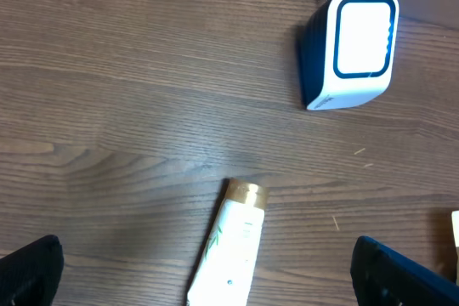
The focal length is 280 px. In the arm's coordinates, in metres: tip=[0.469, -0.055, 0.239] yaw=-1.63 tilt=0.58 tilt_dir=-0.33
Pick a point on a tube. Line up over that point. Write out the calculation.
Tube: pixel (223, 275)
Spot straight below the gripper: (167, 202)
Gap right in the image ≈ 0.061 m
Gap up in the image ≈ -0.077 m
Image right, in the arm's axes = (cos(yaw), sin(yaw)) = (cos(-1.63), sin(-1.63)) = (-0.059, -0.998)
Image up, in the arm's axes = (-sin(yaw), cos(yaw)) = (0.998, -0.059)
Move = gap right × image right + gap up × image up = 0.061 × (-0.059, -0.998) + (-0.077) × (0.998, -0.059) = (-0.080, -0.056) m
Target = tip + move = (0.469, -0.055) + (-0.080, -0.056) = (0.389, -0.111) m
Distance to move = √((-0.080)² + (-0.056)²) = 0.098 m
Already lined up (within 0.02 m)? 0.098 ≥ 0.02, so no
